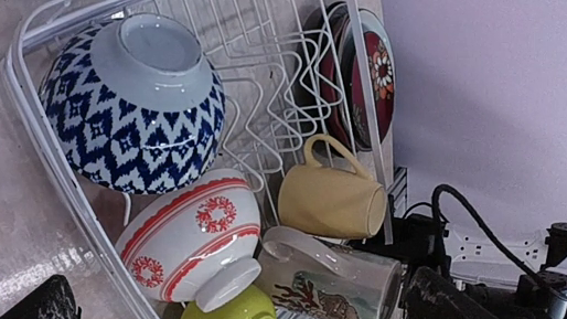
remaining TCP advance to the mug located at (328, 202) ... 24.0 centimetres
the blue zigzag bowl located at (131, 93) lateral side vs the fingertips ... left
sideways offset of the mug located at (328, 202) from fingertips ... right 9.6 centimetres
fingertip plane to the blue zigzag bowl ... 10.2 centimetres
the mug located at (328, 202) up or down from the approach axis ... down
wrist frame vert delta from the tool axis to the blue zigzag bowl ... up 1.3 centimetres
